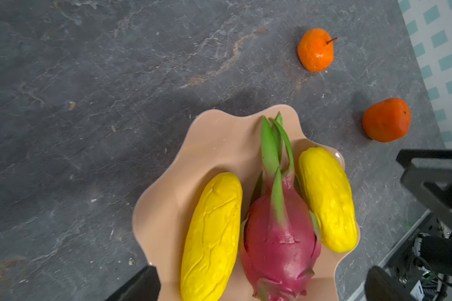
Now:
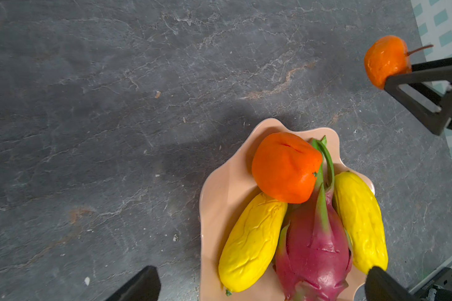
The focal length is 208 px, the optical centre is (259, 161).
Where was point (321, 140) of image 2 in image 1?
[276, 119]
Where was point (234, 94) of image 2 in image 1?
[171, 84]
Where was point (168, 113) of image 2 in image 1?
[91, 125]
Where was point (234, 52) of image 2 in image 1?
[162, 32]
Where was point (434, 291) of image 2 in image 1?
[419, 240]
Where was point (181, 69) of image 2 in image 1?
[96, 67]
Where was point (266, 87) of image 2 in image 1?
[210, 67]
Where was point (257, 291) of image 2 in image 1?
[231, 293]
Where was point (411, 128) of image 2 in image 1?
[385, 78]
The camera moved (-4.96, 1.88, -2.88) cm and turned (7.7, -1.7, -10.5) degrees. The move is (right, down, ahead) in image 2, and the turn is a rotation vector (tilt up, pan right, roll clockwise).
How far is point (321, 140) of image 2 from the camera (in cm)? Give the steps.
In image 1: (276, 119)
Lens distortion: small
With the camera's turn undone = (276, 119) rotated by (-7.7, 1.7, 10.5) degrees = (287, 152)
Parallax in x = 287 - 321 = -34 px
Pixels from centre = 287 - 259 = 28 px
Depth = (focal length * move right - pixels from centre * move ahead) / parallax = (208 * (-4.96) - 28 * (-2.88)) / (-34) = (-1031.68 - (-80.64)) / (-34) = -951.04 / (-34) = 28.0 cm
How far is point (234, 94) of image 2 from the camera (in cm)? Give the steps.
In image 1: (171, 84)
Lens distortion: small, but non-square pixels can throw off triangulation
Depth ~ 29.6 cm
